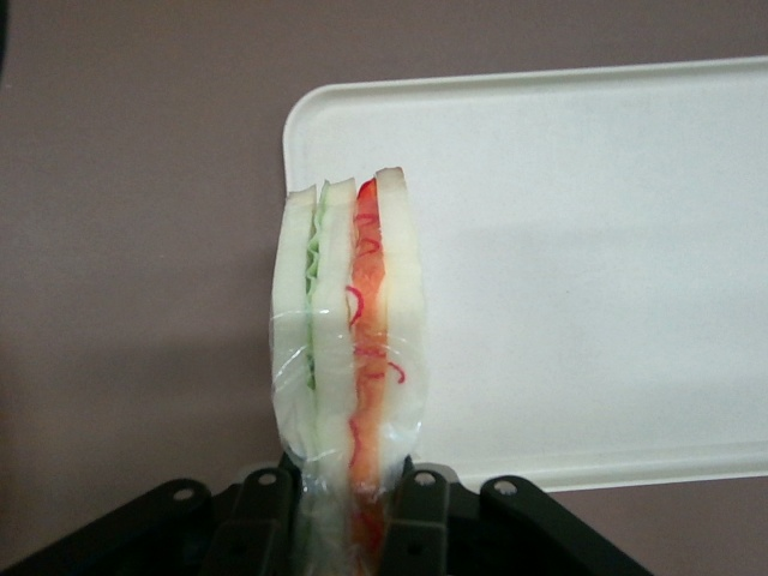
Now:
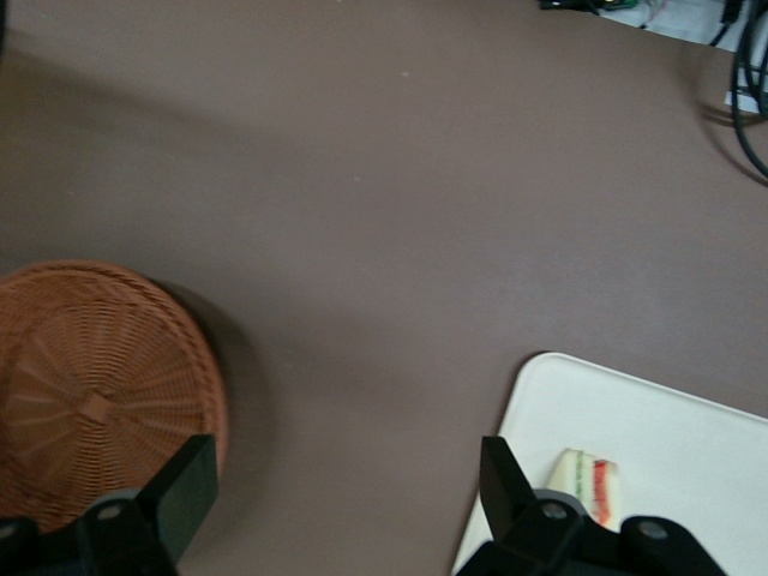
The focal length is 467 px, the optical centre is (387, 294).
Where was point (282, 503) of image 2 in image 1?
[43, 472]
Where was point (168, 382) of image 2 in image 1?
out of view
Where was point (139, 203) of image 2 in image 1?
out of view
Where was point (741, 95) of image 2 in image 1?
out of view
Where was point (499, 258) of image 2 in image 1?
out of view
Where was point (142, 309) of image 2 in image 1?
out of view
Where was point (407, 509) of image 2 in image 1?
[217, 405]
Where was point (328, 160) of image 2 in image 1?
out of view
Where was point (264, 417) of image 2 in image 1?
out of view
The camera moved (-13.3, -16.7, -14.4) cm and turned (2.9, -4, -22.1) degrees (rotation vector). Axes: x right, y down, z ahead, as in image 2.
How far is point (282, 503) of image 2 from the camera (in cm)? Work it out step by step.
Match in image 1: (43, 472)
Lens distortion: small
Corrected for the turn = (43, 472) rotated by (-2.9, 4, 22.1) degrees = (43, 357)
Shift in x = 43 - 282 = -239 px
Pixels from centre = 43 - 387 = -344 px
Depth = (focal length × move right - pixels from centre × move ahead) / shift = (467 × (-13.3) - (-344) × (-14.4)) / (-239) = (-6211.1 - 4953.6) / (-239) = -11164.7 / (-239) = 46.7 cm
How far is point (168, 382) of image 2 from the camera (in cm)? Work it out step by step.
Match in image 1: out of view, so can't triangulate
Depth ≈ 45.6 cm
